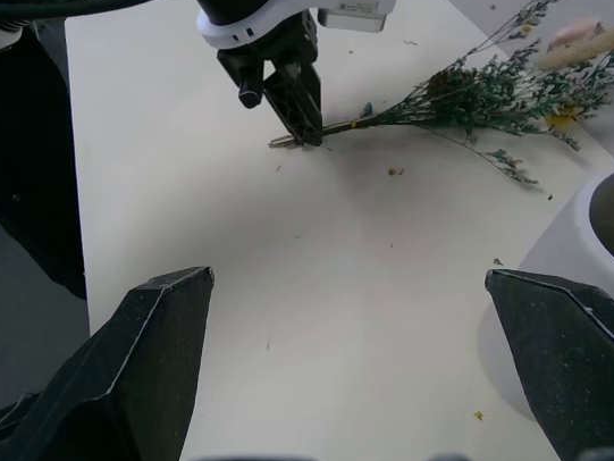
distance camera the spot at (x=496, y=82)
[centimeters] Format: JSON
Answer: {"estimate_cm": 37.7}
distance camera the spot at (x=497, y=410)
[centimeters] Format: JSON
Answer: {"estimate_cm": 25.3}
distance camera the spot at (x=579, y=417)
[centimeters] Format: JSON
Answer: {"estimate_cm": 7.2}
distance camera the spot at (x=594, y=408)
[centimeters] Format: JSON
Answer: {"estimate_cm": 6.8}
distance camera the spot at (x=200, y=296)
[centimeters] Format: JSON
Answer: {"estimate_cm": 9.6}
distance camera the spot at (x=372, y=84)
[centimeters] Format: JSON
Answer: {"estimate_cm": 41.5}
